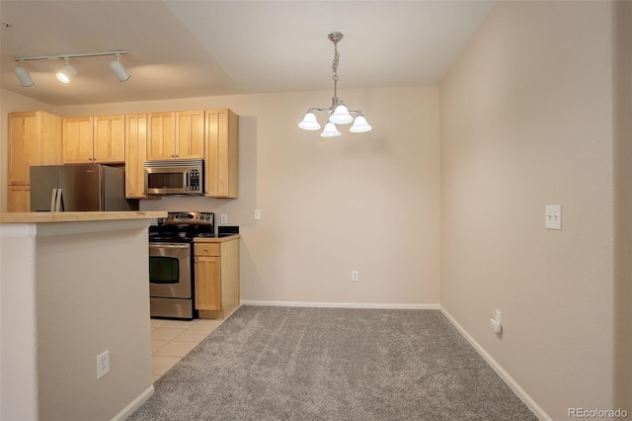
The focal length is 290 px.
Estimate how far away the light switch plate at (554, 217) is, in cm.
147.5
